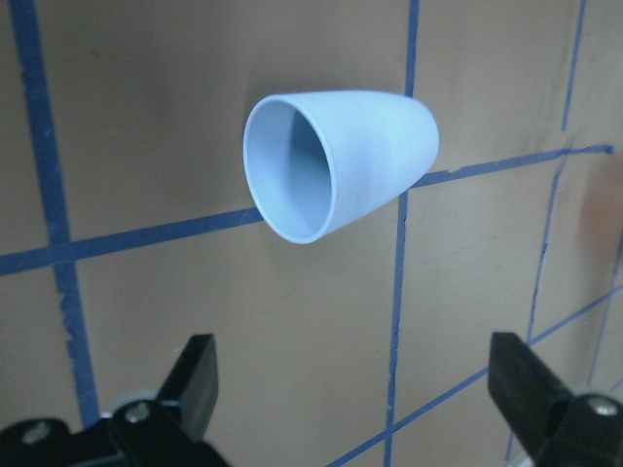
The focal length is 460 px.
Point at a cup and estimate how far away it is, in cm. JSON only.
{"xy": [332, 155], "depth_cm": 22.4}
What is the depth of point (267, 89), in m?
0.27
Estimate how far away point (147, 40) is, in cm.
22.4
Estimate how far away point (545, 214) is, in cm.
51.0
